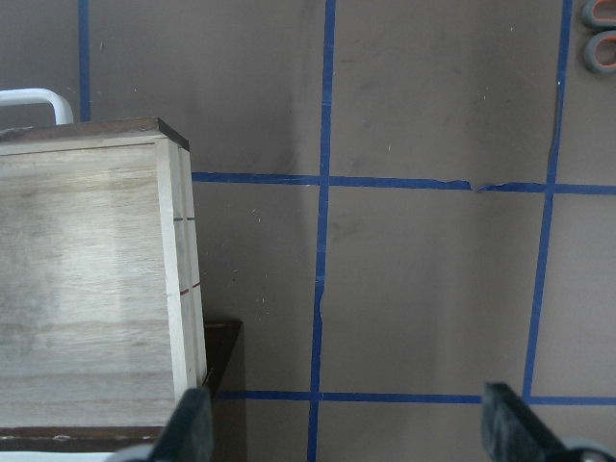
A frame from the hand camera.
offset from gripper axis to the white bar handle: left 21.9cm, then up 13.9cm
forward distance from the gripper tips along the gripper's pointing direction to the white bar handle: 17.2cm
